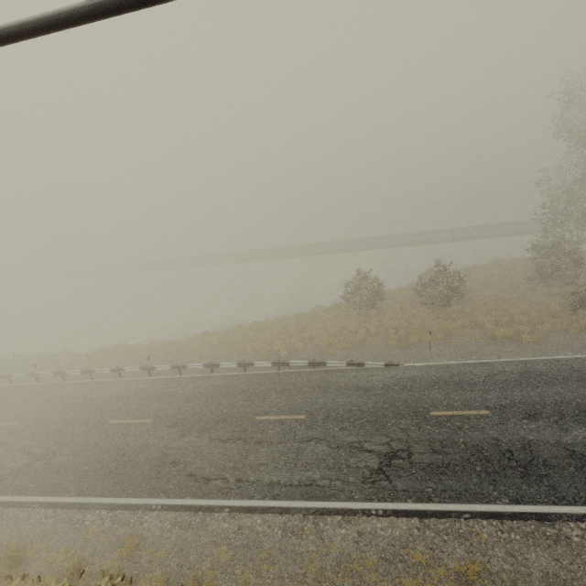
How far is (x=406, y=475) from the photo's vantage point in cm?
981

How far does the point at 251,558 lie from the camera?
841 cm

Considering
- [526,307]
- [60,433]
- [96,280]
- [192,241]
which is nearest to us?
[60,433]

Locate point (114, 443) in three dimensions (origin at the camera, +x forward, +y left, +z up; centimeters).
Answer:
(1291, 784, -663)

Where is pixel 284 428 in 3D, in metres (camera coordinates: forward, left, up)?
(12.40, 0.37, -5.71)

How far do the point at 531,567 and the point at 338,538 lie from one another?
485 centimetres

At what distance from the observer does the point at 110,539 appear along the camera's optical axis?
30.9ft

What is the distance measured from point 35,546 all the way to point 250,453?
7.23 metres

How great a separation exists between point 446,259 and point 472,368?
21.5 meters

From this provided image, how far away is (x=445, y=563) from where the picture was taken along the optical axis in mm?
7699

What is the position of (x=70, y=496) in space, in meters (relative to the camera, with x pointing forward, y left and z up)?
(10.88, 8.24, -7.56)

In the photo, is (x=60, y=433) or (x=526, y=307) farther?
(x=526, y=307)

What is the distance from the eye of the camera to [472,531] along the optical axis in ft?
27.1

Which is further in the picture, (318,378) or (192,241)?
(192,241)

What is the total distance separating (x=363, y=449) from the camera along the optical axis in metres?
10.9

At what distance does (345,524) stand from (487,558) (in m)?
3.70

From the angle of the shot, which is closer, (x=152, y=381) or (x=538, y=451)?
(x=538, y=451)

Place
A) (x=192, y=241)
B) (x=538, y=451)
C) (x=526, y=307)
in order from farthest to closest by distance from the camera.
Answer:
1. (x=192, y=241)
2. (x=526, y=307)
3. (x=538, y=451)

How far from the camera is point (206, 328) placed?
80.6 feet

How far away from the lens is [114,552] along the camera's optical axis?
9.05 metres

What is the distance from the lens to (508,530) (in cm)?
816
